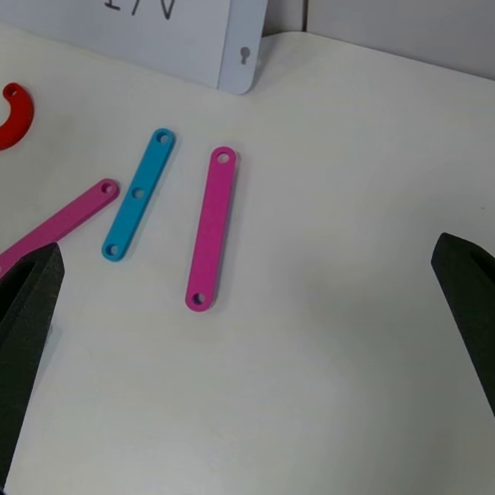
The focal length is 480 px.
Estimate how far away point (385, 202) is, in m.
0.368
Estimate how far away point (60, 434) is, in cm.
36.3
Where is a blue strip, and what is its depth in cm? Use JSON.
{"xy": [143, 184], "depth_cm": 39.4}
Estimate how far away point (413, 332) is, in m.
0.343
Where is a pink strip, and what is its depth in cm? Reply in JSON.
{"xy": [219, 186], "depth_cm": 37.9}
